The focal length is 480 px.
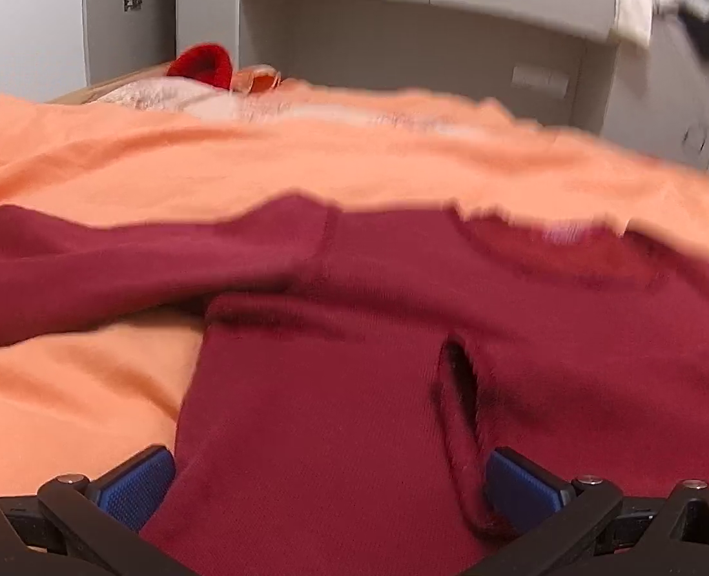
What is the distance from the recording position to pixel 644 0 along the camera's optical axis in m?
1.271

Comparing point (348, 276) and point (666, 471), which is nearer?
point (666, 471)

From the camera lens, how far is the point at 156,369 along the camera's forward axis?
7.72 inches

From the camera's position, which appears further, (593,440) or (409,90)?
(409,90)

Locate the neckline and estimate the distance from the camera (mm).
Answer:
(558,252), 350 mm

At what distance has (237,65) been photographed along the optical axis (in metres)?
1.819

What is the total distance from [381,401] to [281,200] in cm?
18.0

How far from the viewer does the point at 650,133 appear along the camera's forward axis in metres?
1.539

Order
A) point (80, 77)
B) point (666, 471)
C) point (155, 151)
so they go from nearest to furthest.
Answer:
1. point (666, 471)
2. point (155, 151)
3. point (80, 77)

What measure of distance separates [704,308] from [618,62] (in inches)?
62.69

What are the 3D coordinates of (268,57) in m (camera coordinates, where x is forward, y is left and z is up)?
(2.024, 0.379, 1.064)

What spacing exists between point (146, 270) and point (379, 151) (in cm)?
35.1

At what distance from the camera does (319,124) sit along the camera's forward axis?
606 mm

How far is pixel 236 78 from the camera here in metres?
1.233

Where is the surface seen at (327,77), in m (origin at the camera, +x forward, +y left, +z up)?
(2.316, 0.128, 1.079)

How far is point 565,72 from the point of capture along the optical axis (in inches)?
79.62

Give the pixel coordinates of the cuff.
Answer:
(461, 407)

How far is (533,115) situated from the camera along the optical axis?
7.129 ft

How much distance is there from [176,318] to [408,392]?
119 millimetres
